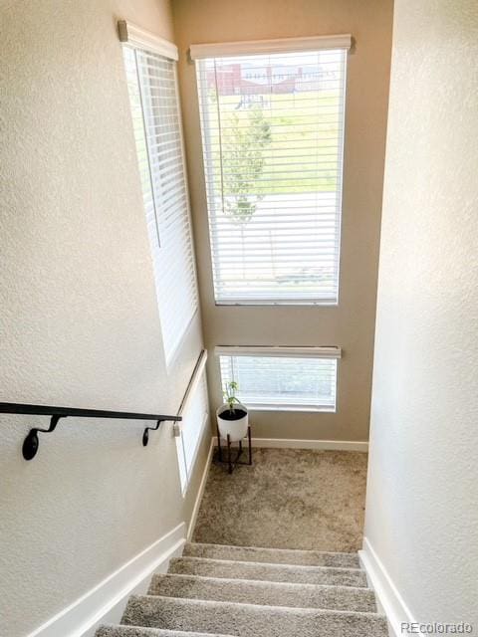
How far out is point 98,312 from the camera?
1.67 metres

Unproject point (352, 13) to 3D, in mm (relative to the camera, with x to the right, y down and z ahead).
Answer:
(652, -1760, 2697)

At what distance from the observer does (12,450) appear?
3.86 feet

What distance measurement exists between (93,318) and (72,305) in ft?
0.53

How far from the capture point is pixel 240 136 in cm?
304

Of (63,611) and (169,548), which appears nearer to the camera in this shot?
(63,611)

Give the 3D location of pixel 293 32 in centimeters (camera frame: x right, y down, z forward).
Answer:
(32, -169, 276)

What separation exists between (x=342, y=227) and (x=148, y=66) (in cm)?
158

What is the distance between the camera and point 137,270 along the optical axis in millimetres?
2080

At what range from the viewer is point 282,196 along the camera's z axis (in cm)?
319

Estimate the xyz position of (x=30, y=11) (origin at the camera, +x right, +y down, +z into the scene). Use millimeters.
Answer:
(-562, -827, 1260)

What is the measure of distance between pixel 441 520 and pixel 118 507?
1.21m

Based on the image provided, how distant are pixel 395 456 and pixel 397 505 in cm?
20

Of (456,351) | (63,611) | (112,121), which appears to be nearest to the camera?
(456,351)

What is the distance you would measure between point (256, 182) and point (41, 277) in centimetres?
214

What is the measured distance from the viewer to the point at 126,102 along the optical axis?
76.9 inches

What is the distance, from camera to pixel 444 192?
125 cm

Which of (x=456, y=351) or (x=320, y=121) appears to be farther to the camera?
(x=320, y=121)

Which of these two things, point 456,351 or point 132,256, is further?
point 132,256

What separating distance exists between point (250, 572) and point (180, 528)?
53cm

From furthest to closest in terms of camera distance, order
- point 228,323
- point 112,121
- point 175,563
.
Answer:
point 228,323 > point 175,563 > point 112,121

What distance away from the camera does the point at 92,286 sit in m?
1.62

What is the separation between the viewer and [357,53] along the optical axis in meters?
2.77
